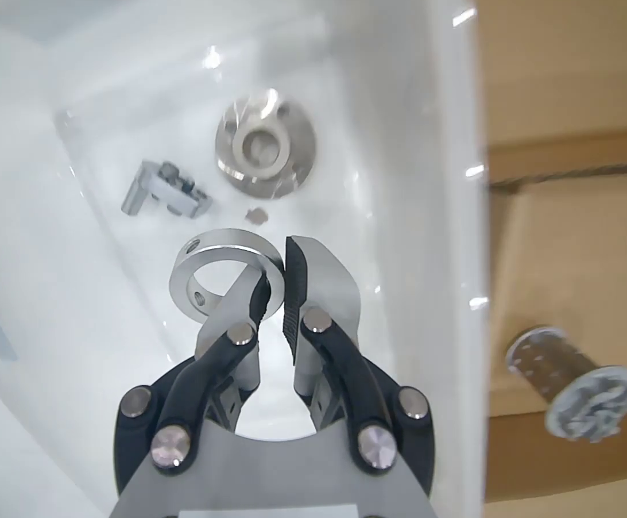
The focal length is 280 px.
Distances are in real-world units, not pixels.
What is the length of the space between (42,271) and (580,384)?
14.93 inches

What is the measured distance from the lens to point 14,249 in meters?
0.187

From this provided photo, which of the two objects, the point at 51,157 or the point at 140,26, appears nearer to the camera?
the point at 140,26

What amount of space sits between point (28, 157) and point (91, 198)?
51mm

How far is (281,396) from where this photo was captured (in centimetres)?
25.2

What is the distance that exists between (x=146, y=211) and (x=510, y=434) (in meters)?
0.336

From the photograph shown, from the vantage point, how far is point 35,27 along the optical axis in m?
0.132

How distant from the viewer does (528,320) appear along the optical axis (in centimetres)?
22.0

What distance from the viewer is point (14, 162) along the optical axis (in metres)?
0.164

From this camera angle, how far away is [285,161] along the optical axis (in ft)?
0.539

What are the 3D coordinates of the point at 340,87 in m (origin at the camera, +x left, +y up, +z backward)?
(-0.015, 0.096, -0.153)

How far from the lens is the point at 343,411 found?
7.3 cm

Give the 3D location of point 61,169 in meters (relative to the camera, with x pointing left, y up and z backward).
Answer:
(0.172, 0.059, -0.167)

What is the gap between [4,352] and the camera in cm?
22.0

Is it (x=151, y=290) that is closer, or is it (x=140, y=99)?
(x=140, y=99)

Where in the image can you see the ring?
[215,243]

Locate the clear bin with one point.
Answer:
(445, 171)

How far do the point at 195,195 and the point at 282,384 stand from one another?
176 millimetres

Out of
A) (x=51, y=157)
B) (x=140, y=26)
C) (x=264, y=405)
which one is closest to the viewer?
(x=140, y=26)
